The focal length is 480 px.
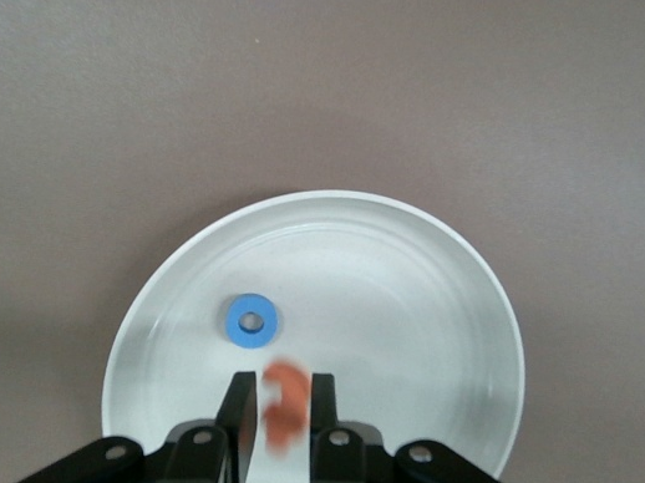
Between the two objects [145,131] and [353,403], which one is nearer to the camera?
[145,131]

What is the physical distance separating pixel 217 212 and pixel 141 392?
0.294 feet

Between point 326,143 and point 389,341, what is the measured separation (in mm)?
104

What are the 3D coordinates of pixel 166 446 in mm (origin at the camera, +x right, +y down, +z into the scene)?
(-40, 53, 125)

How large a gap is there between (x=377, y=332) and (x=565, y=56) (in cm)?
17.3

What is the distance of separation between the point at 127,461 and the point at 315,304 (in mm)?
136

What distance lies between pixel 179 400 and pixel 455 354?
0.139 metres

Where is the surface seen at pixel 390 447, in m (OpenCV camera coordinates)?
(0.036, 0.108, 0.256)

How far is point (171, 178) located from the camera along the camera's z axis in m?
0.223

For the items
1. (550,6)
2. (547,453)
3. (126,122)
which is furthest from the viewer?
(547,453)

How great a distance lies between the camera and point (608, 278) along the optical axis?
0.884ft

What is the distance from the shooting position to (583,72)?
0.250m

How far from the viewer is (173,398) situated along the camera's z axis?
229 millimetres

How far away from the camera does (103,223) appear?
8.68 inches

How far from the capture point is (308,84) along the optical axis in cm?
22.7

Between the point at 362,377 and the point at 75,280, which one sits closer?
the point at 75,280

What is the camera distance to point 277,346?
23.6 cm

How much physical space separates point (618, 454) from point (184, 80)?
318 millimetres

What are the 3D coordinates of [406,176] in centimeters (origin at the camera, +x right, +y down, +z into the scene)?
(4.2, -3.3, 24.2)

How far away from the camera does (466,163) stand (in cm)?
24.6

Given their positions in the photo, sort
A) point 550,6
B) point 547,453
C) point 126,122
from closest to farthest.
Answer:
point 126,122, point 550,6, point 547,453

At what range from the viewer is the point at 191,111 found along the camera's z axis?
0.220 metres

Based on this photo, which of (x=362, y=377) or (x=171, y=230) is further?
(x=362, y=377)
